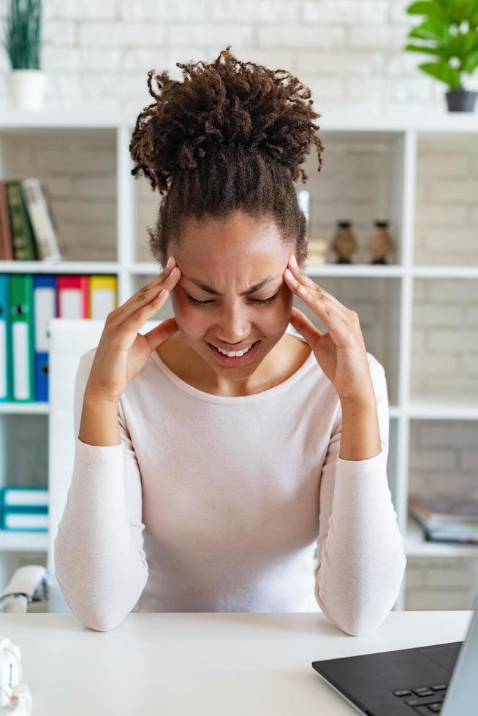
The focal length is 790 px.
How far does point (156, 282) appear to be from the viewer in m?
1.12

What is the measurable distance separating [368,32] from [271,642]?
2.04 metres

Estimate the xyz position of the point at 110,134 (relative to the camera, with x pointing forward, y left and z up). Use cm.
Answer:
(232, 38, 66)

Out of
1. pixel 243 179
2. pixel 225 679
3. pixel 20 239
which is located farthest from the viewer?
pixel 20 239

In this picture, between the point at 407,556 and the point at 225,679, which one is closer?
the point at 225,679

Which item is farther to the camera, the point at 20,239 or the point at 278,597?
the point at 20,239

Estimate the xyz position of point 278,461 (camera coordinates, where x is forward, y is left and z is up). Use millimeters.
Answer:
(1235, -61, -161)

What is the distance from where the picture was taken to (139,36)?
243 centimetres

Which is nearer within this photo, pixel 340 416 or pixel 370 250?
pixel 340 416

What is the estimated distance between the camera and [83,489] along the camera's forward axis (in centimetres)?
105

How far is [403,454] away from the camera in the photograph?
2.23 metres

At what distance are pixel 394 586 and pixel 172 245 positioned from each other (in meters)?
0.57

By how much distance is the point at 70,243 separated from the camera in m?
2.53

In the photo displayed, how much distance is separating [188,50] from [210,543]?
5.65 ft

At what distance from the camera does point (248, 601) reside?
125cm

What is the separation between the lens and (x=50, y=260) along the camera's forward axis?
7.48 feet

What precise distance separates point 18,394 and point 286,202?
137 cm

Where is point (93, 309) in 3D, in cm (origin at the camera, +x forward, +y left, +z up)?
(227, 42, 14)

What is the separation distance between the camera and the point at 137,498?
1.21m

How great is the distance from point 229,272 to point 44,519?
149cm

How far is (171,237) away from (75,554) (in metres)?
0.47

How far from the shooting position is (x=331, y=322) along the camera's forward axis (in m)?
1.10

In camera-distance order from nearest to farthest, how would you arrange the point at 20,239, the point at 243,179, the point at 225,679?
the point at 225,679, the point at 243,179, the point at 20,239
